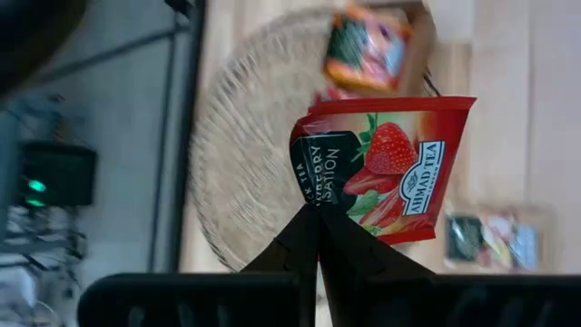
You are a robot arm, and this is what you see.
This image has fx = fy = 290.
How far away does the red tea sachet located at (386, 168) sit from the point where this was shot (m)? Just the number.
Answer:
0.111
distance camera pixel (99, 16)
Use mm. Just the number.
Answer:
2719
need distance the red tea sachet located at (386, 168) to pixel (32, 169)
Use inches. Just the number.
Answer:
109.3
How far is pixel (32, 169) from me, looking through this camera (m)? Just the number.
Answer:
2.113
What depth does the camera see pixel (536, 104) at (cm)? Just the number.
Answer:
24.7
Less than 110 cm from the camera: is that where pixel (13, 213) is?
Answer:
No.
